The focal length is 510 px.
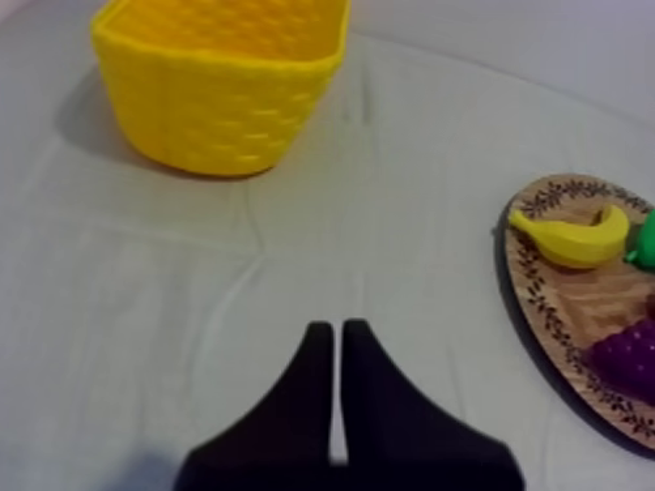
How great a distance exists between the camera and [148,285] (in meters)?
0.335

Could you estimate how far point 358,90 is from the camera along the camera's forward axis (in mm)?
558

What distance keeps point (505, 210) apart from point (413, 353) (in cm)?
19.6

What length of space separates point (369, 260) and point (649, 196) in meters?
0.421

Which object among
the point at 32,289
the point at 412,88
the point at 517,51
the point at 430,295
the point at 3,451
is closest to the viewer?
the point at 3,451

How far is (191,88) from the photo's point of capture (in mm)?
330

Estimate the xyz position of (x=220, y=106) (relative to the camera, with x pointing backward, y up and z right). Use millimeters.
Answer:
(-344, 99, -76)

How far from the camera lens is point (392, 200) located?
0.440m

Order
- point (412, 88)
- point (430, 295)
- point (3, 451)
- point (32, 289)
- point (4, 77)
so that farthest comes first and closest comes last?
point (412, 88) > point (4, 77) > point (430, 295) > point (32, 289) > point (3, 451)

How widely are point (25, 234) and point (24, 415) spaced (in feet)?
0.502

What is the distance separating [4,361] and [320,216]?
10.45 inches

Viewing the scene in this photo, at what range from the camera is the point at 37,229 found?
0.348m

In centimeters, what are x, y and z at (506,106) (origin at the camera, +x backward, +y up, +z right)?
(-61.4, 18.2, 23.3)

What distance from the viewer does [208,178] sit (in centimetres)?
41.7

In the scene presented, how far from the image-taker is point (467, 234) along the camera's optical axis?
0.427m

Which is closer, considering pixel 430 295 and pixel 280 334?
pixel 280 334

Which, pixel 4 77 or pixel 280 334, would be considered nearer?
pixel 280 334

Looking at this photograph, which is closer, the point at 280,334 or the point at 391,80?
the point at 280,334

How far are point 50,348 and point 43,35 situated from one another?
0.464m

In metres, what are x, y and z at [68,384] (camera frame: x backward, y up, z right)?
(-0.272, -0.085, -0.158)

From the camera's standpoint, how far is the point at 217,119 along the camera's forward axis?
35.6cm

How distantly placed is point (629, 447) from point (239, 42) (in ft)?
1.715

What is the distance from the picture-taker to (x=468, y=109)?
583 millimetres
